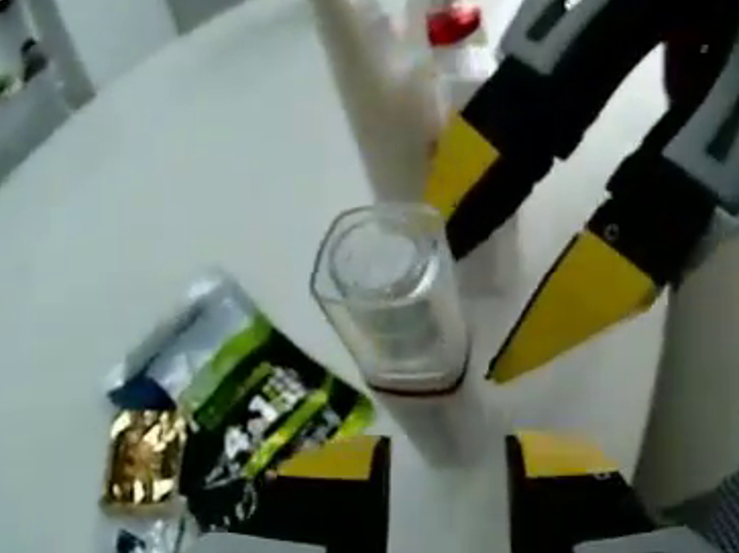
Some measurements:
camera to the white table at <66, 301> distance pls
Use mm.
It's 326 millimeters away.
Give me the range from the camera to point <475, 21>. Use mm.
That's 162 millimeters.
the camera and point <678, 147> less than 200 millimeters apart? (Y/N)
Y
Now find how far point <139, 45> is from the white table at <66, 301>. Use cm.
Just about 265.0 centimeters.
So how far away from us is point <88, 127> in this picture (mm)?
Looks like 681 millimeters.
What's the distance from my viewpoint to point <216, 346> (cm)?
Its depth is about 24.3 centimeters.
